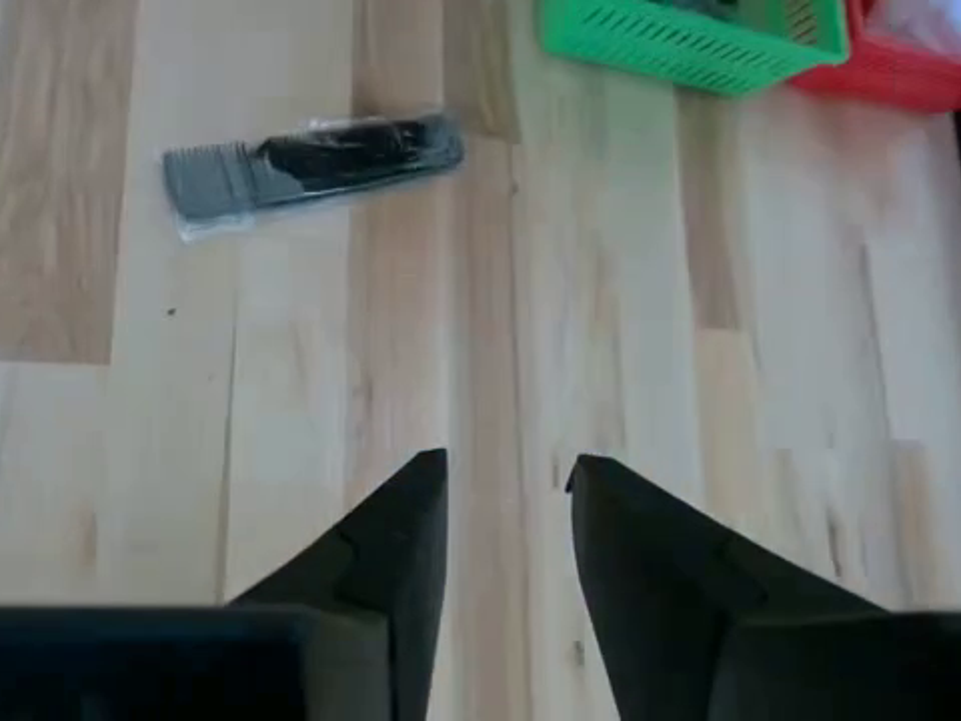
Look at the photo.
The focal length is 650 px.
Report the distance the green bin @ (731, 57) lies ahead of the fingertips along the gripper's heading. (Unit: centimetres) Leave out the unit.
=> 25.4
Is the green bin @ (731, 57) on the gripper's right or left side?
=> right
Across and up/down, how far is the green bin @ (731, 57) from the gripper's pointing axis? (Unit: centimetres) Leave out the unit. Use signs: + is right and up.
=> [12.7, 8.5]
